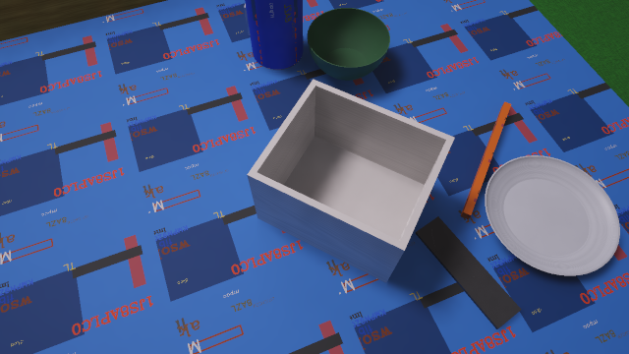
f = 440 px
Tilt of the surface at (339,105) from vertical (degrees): 0 deg
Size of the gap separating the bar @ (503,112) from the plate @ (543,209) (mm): 6 millimeters
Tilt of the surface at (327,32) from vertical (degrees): 28 deg
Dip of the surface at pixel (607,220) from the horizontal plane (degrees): 28 deg
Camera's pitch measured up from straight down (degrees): 29 deg
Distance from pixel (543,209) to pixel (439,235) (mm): 121 millimeters
